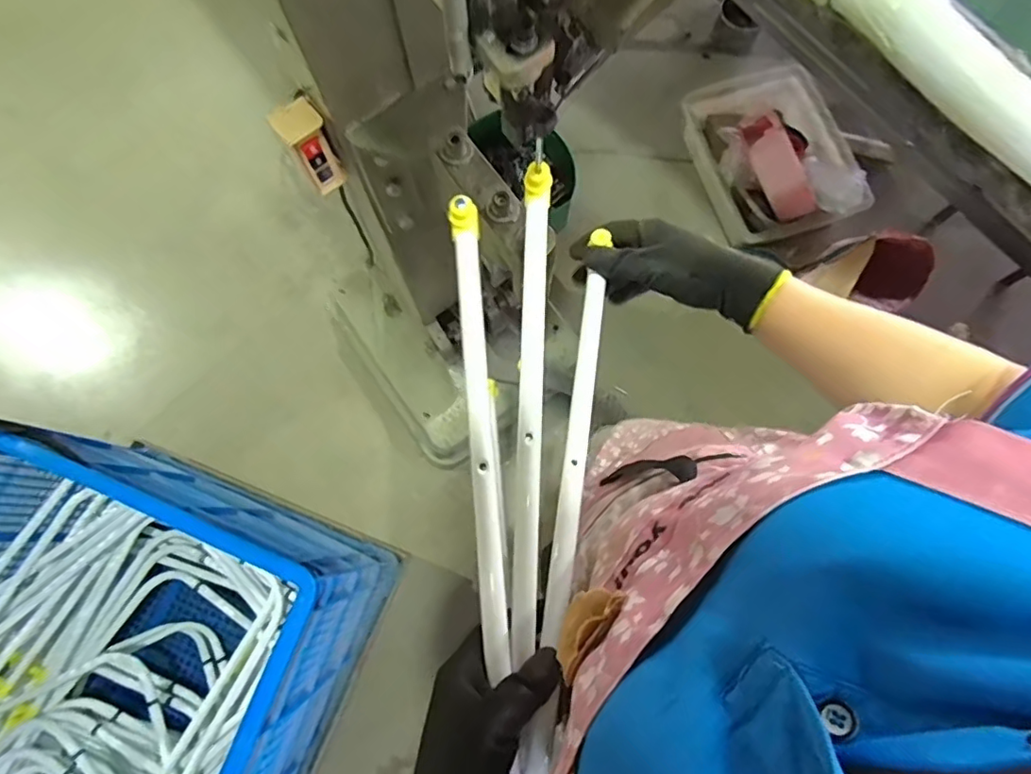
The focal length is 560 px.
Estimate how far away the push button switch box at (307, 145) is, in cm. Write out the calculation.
Edge pixels: (280, 106), (341, 187)
Actual size ≈ 12.0 cm
Apparent size = √((341 - 280)² + (187 - 106)²) = 101 px
Distance from the camera = focal length · actual size / apparent size = 560 · 12.0 / 101 = 66.5 cm
